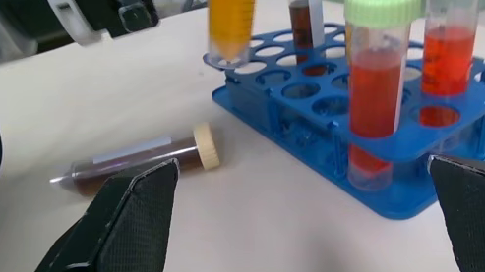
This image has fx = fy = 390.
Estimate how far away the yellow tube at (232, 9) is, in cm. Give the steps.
Physical size: about 2.5 cm
Edges: (208, 7), (253, 11)
Size in the image = sqrt((253 - 208)^2 + (11 - 7)^2) = 45 px
Distance from the camera = focal length * physical size / size in the image = 390 * 2.5 / 45 = 21.7 cm
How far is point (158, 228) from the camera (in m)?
0.086
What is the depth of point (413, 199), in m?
0.220
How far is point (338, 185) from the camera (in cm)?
24.4
